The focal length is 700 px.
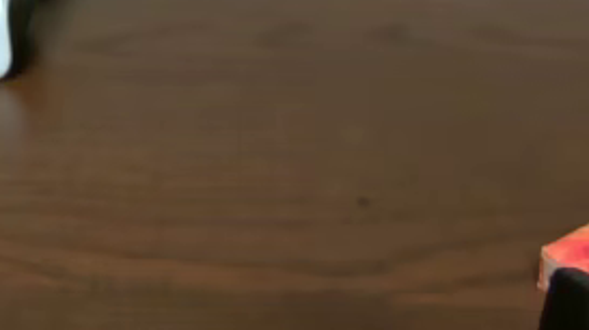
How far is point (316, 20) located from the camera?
0.570 m

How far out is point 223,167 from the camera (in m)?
0.407

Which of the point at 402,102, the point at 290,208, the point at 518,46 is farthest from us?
the point at 518,46

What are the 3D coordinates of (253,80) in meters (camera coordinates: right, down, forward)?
(-0.030, -0.059, 0.488)

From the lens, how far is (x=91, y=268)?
335mm

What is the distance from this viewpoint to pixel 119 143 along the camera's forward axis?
1.374ft

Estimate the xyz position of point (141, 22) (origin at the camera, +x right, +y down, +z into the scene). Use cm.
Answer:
(-12.5, -11.6, 55.5)

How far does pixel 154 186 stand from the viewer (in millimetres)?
388

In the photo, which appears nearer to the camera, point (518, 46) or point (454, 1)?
point (518, 46)

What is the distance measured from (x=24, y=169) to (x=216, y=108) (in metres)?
0.130

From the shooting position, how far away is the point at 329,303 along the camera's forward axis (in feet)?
1.082

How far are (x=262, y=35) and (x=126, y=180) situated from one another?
0.663 ft

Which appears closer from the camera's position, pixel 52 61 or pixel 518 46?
pixel 52 61

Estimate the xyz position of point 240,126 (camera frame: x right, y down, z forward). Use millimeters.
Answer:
(-35, -25, 442)

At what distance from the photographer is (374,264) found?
1.157ft

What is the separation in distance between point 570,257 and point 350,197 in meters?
0.109

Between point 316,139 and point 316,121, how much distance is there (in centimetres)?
1.9

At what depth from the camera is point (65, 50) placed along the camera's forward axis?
511 millimetres

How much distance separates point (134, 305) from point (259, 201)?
9.5 centimetres

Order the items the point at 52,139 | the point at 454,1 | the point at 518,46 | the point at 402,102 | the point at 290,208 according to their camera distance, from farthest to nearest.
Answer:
the point at 454,1 > the point at 518,46 > the point at 402,102 > the point at 52,139 > the point at 290,208

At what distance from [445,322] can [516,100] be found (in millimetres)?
206

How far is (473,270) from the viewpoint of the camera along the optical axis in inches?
13.93
